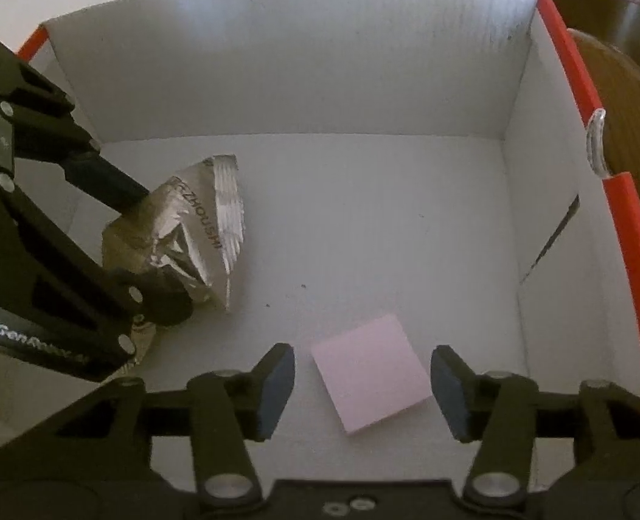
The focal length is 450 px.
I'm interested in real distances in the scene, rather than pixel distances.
Please estimate how far the spot at pixel (x=456, y=75) lies from the spot at pixel (x=413, y=157).
6 centimetres.
What's the depth to the spot at pixel (x=309, y=389)?
Options: 39 centimetres | 20 centimetres
20 centimetres
In terms of depth, which comes first from the camera: the spot at pixel (x=212, y=411) or the spot at pixel (x=147, y=245)?
Options: the spot at pixel (x=212, y=411) | the spot at pixel (x=147, y=245)
the spot at pixel (x=212, y=411)
